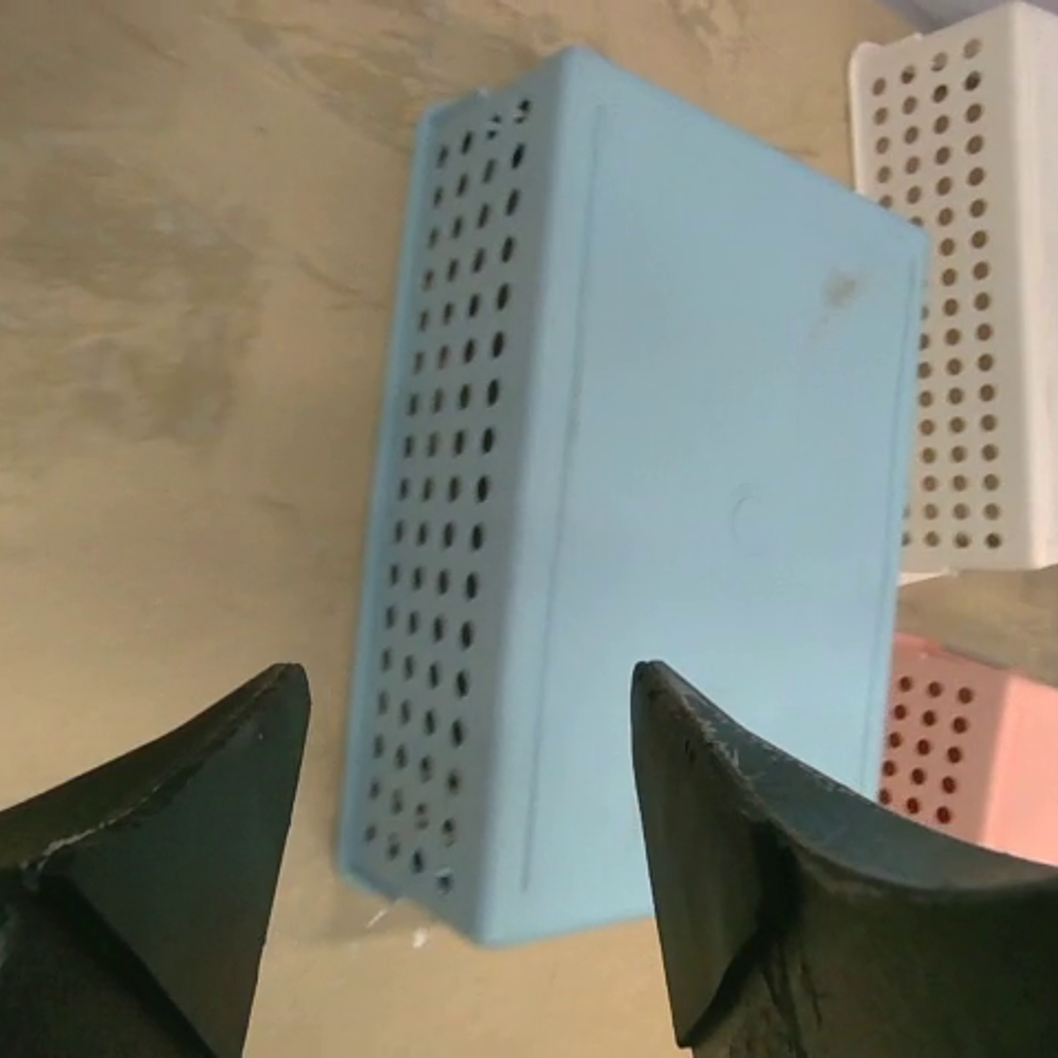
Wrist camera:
Can you measure the white basket at (1012, 131) to the blue basket at (644, 452)?
A. 282 millimeters
B. 144 millimeters
C. 551 millimeters
D. 74 millimeters
A.
Width of the blue basket at (644, 452) greater than 510 millimeters?
A. Yes
B. No
B.
From where this photo was taken, how far away is the blue basket at (644, 452)?
A. 124 millimeters
B. 58 millimeters
C. 268 millimeters
C.
